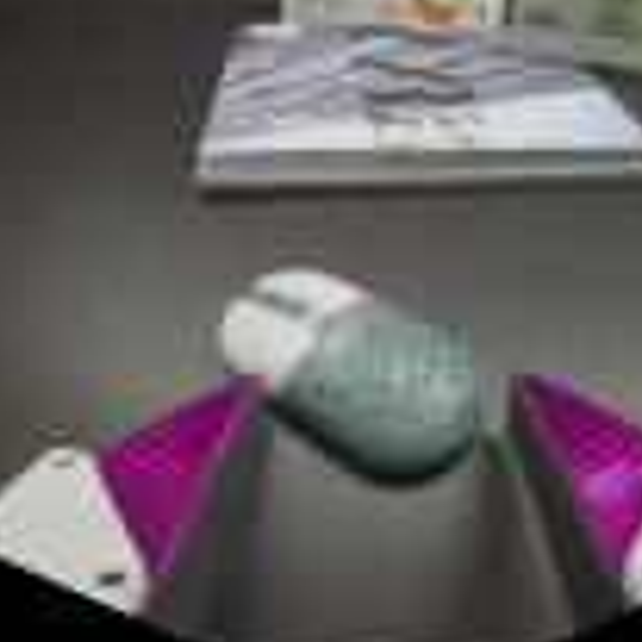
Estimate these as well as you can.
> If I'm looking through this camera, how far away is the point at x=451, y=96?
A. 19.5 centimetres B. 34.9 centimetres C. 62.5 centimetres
B. 34.9 centimetres
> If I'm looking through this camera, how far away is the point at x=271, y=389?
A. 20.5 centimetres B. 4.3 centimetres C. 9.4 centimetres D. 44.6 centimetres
A. 20.5 centimetres
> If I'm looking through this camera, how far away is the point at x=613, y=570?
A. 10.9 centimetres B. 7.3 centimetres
B. 7.3 centimetres
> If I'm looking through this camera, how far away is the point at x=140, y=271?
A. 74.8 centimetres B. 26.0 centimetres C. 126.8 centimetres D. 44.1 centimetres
B. 26.0 centimetres
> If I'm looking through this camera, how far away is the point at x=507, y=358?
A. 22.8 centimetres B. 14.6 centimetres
A. 22.8 centimetres
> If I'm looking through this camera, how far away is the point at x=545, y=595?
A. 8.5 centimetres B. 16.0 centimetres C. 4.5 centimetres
B. 16.0 centimetres
